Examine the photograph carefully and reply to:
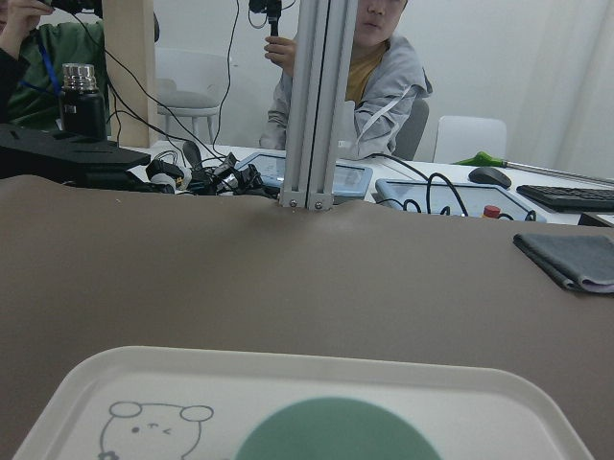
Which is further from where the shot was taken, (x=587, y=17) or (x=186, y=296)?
(x=587, y=17)

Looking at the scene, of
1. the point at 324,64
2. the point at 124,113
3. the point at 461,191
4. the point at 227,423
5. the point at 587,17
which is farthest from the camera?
the point at 587,17

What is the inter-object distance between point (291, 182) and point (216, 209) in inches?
3.88

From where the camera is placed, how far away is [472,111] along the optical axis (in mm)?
2325

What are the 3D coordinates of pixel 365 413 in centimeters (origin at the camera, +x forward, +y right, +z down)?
(27.4, 3.5, 11.1)

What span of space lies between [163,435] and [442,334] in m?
0.222

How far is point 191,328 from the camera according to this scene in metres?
0.335

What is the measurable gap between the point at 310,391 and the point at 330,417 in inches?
0.96

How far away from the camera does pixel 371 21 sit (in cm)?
120.8

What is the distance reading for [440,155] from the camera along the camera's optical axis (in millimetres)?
1892

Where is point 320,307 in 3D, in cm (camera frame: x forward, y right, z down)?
(37.8, 1.1, 6.3)

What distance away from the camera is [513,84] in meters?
2.275

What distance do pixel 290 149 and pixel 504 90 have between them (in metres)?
2.115

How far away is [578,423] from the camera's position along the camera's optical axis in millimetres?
287

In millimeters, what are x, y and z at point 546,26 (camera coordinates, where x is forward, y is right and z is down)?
(2163, 1163, -1006)

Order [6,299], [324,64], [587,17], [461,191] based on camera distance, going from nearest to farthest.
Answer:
[6,299]
[324,64]
[461,191]
[587,17]

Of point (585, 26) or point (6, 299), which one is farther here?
point (585, 26)

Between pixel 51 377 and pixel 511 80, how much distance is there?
2.479 meters

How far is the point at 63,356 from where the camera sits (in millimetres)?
293

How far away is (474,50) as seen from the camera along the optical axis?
2213 millimetres

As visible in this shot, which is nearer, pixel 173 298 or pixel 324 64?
pixel 173 298

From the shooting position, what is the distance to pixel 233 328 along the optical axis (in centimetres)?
34.0

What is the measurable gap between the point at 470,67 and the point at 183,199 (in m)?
2.097
